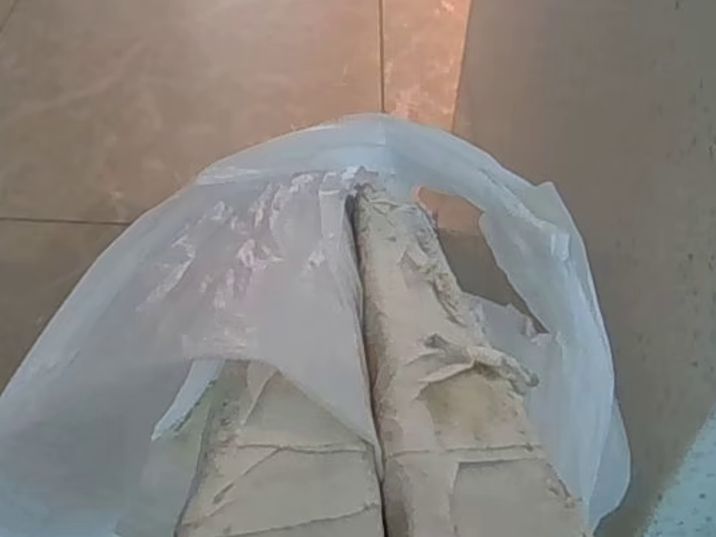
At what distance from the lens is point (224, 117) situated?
119.4 cm

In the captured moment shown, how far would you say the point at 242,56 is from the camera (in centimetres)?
130.5

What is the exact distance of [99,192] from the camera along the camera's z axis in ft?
3.519

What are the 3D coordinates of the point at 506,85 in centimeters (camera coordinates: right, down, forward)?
(10.7, -13.5, 65.1)

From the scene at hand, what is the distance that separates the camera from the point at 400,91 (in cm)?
125.8

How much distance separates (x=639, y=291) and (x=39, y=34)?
47.42 inches

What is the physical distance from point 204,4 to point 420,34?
0.357 metres

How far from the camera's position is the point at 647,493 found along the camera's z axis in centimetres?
34.8

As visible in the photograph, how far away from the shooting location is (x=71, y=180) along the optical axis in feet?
3.565

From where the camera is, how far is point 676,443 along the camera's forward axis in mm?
321

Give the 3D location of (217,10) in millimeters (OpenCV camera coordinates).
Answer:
(-233, -422, 1398)

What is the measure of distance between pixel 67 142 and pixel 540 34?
0.776 metres

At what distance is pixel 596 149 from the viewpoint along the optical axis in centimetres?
42.8
